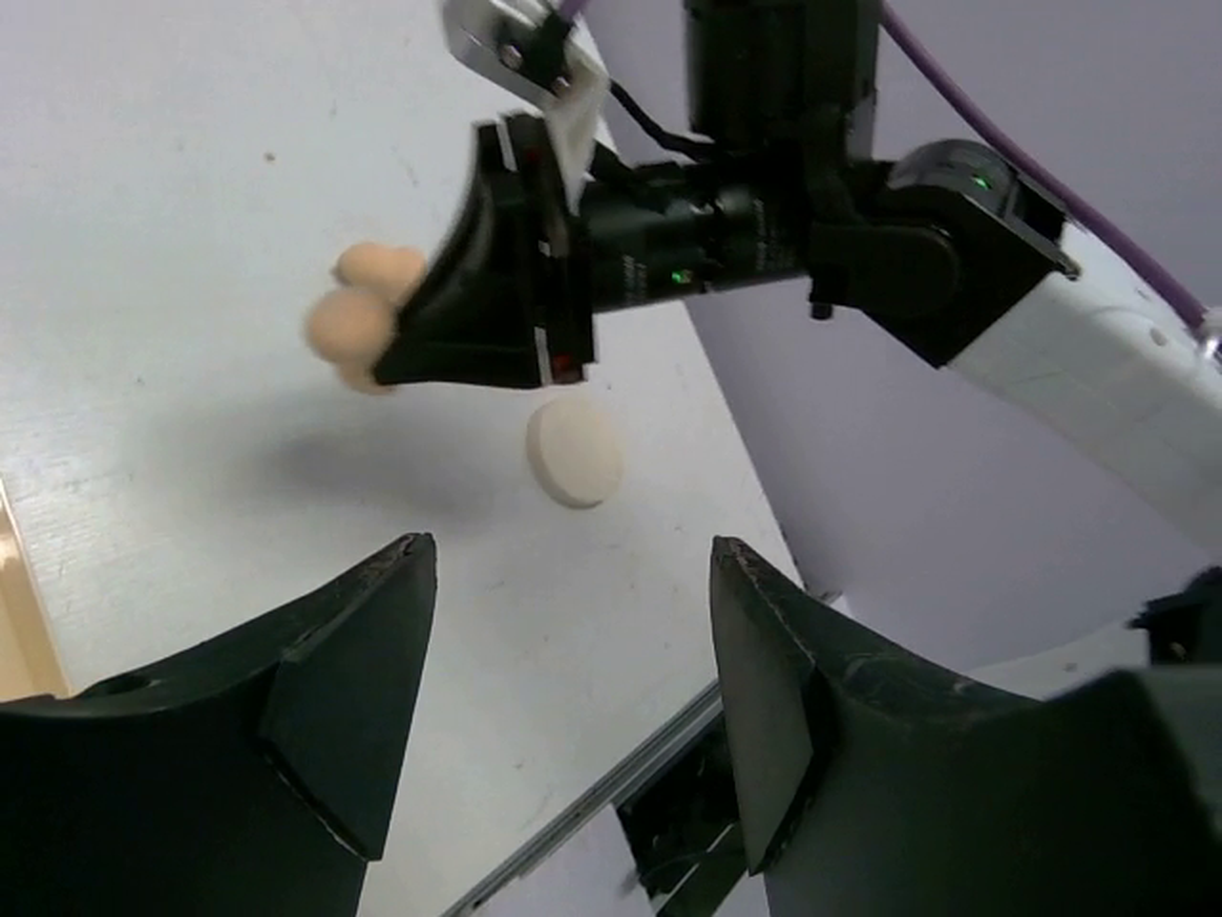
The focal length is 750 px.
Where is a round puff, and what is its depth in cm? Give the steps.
Location: (350, 325)
Edge pixels: (306, 327), (394, 327)
Size in the image = 394 - 306 = 88 px
Real size ≈ 3.7 cm
Distance from the camera = focal length * real size / size in the image = 750 * 3.7 / 88 = 31.5 cm
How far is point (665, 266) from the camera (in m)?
0.29
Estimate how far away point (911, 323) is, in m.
0.28
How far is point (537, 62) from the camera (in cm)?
23.2
